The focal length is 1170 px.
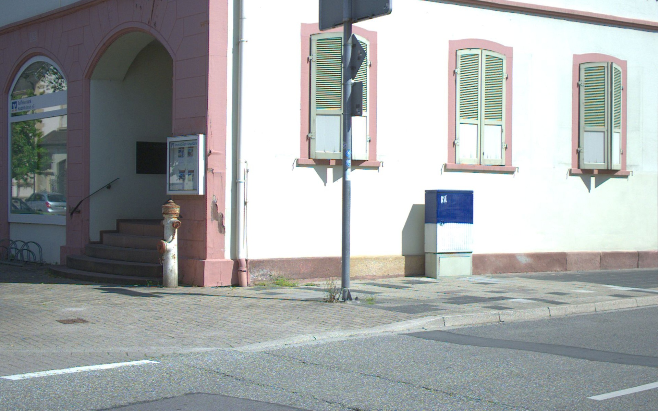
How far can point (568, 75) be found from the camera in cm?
2033

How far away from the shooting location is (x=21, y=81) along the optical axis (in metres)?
23.2

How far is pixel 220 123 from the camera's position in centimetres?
1657

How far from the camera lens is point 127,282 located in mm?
17251

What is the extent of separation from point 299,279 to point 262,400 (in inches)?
335

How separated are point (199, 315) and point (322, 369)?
3543 millimetres

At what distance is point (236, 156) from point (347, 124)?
1850 mm

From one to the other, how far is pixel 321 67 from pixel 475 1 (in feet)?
10.5

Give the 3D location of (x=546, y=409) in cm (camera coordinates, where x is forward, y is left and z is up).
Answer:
(852, -159, -150)

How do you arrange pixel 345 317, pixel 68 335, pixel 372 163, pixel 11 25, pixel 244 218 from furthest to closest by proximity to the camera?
pixel 11 25, pixel 372 163, pixel 244 218, pixel 345 317, pixel 68 335

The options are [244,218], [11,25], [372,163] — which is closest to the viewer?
[244,218]

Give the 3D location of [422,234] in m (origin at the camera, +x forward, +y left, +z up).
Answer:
(18.58, -1.51, -0.51)

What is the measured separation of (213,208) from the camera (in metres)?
16.6

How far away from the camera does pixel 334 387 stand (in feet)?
30.8

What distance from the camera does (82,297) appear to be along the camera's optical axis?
15593 millimetres

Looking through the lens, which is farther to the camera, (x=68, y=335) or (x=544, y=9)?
(x=544, y=9)

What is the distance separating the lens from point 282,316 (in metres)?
13.7

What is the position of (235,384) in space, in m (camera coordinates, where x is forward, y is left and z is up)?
(9.50, 0.74, -1.47)

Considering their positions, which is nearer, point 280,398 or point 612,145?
point 280,398

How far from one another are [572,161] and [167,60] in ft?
24.1

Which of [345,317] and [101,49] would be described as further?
[101,49]

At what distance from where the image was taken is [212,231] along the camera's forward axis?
54.4 ft

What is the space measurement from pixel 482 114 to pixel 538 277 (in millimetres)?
2879
